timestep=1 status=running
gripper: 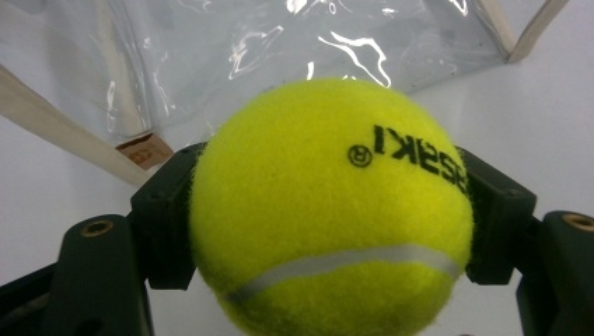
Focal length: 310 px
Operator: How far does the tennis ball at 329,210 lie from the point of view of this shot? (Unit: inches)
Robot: 2.2 inches.
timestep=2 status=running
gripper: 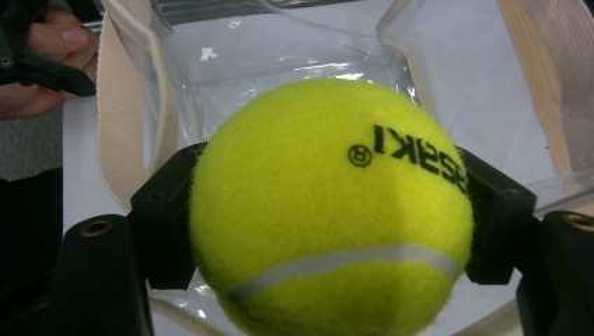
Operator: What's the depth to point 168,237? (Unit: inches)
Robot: 2.9 inches.
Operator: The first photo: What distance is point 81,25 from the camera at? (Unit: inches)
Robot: 8.7 inches.
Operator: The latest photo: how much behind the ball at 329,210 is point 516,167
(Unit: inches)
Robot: 9.6 inches.
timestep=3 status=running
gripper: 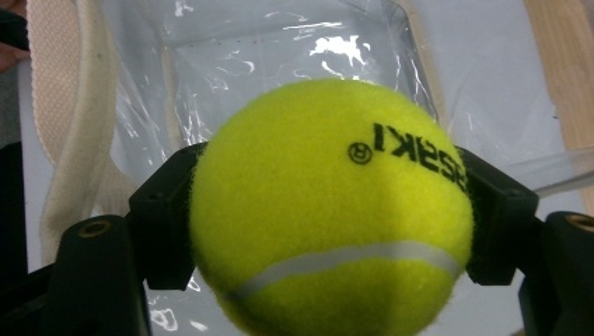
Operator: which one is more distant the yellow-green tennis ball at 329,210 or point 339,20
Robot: Point 339,20.
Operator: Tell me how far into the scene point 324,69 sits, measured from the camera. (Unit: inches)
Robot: 11.3 inches.
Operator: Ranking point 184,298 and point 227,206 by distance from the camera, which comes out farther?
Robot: Point 184,298.
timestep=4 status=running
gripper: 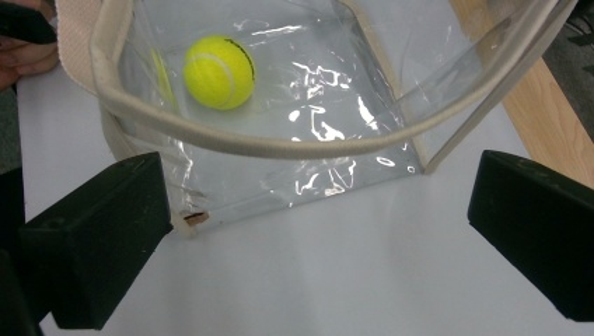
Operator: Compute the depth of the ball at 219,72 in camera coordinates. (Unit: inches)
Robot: 10.4 inches.
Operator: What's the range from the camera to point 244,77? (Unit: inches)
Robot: 10.8 inches.
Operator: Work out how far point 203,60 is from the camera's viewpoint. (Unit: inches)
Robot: 10.3 inches.
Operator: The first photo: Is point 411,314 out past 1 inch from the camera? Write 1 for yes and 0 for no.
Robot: 1
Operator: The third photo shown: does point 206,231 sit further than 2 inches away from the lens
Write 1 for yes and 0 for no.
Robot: 1
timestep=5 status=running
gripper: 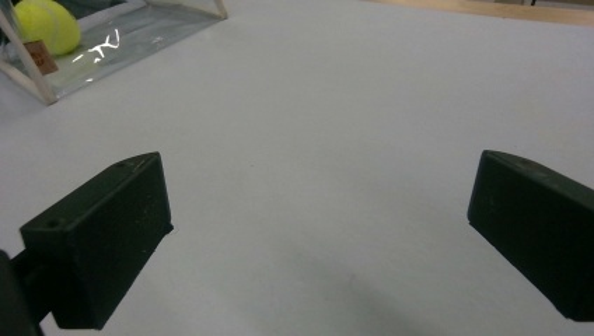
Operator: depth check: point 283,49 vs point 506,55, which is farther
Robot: Point 283,49.
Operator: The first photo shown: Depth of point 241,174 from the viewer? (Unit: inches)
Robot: 2.5 inches.
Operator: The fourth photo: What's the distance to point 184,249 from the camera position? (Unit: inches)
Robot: 10.9 inches.
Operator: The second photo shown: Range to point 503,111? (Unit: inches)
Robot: 12.4 inches.
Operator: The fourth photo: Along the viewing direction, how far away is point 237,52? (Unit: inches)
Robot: 10.6 inches.
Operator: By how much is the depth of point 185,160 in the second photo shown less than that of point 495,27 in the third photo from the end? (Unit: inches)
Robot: 8.1 inches.
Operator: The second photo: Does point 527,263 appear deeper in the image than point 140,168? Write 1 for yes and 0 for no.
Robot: 0
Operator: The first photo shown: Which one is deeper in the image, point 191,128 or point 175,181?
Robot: Point 191,128.
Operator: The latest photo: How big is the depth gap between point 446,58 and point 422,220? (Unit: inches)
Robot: 4.5 inches.
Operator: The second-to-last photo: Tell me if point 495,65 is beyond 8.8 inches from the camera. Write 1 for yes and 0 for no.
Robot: 0
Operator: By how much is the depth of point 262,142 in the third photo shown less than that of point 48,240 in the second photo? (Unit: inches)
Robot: 13.7 inches.
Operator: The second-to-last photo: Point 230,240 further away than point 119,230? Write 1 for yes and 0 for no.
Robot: 1
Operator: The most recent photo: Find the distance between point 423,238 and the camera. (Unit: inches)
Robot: 6.2 inches.
